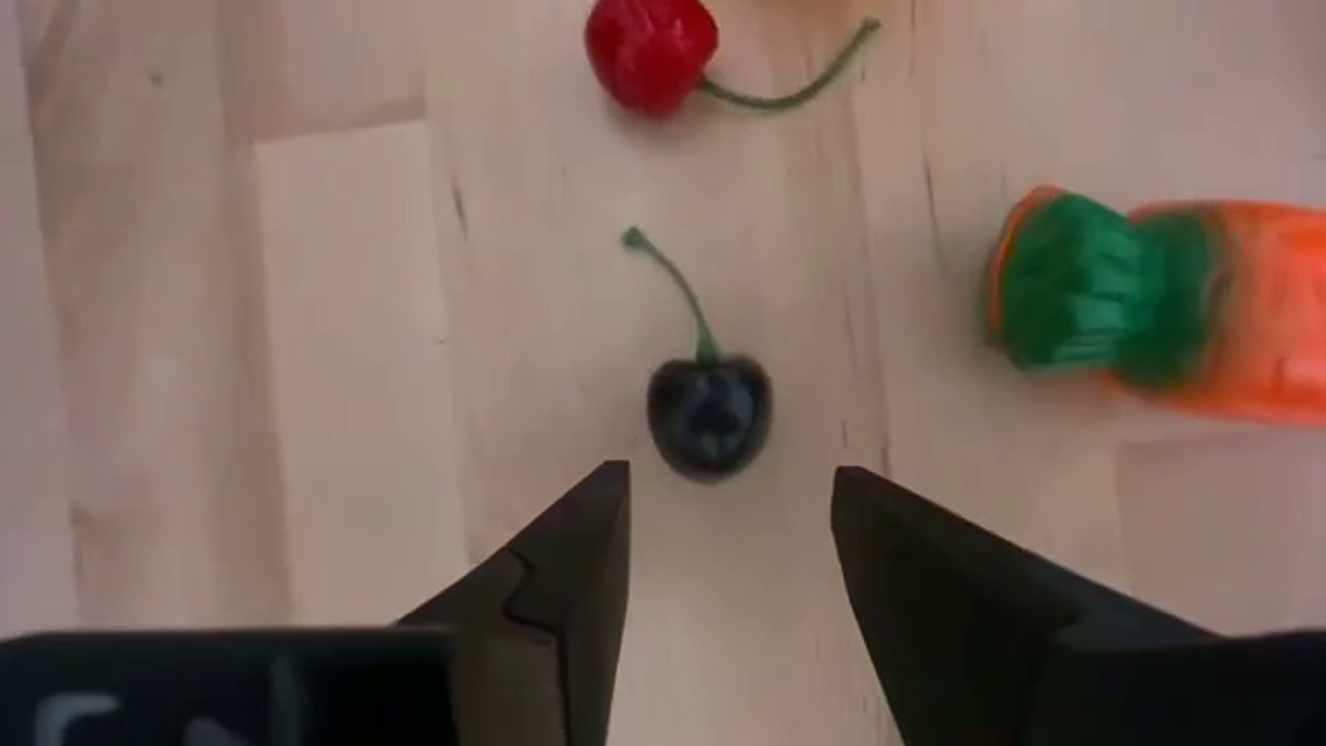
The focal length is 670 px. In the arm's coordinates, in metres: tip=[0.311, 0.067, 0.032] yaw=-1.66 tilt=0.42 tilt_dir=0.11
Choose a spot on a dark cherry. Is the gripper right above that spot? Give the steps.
Dark cherry: pixel (711, 392)
Where the gripper would land: (725, 480)
Error right in the image ~ -0.004 m
Error up in the image ~ 0.018 m
Image right, in the arm's axes = (cos(yaw), sin(yaw)) = (cos(-1.66), sin(-1.66)) = (-0.089, -0.996)
Image up, in the arm's axes = (-sin(yaw), cos(yaw)) = (0.996, -0.089)
Move = error right * image right + error up * image up = -0.004 * (-0.089, -0.996) + 0.018 * (0.996, -0.089) = (0.018, 0.002) m
Target = tip + move = (0.311, 0.067) + (0.018, 0.002) = (0.329, 0.069) m
Length of the move = sqrt(0.018**2 + 0.002**2) = 0.018 m
Lined up (within 0.02 m)? 0.018 < 0.02, so yes
